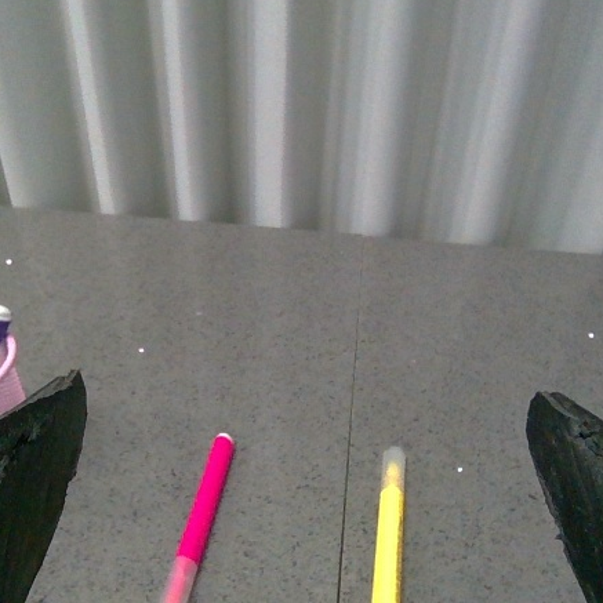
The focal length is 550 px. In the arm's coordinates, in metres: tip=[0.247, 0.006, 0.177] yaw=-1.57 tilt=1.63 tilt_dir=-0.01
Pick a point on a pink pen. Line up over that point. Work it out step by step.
Pink pen: pixel (202, 507)
Where the gripper would land: below the image
Gap right in the image ≈ -0.053 m
Gap up in the image ≈ 0.165 m
Image right, in the arm's axes = (cos(yaw), sin(yaw)) = (cos(-1.57), sin(-1.57)) = (0.001, -1.000)
Image up, in the arm's axes = (-sin(yaw), cos(yaw)) = (1.000, 0.001)
Move = gap right × image right + gap up × image up = -0.053 × (0.001, -1.000) + 0.165 × (1.000, 0.001) = (0.165, 0.053) m
Goal = tip + move = (0.247, 0.006) + (0.165, 0.053) = (0.412, 0.059) m
Distance to move = √(0.165² + 0.053²) = 0.173 m
Lined up before moving (within 0.02 m)? 0.173 ≥ 0.02, so no
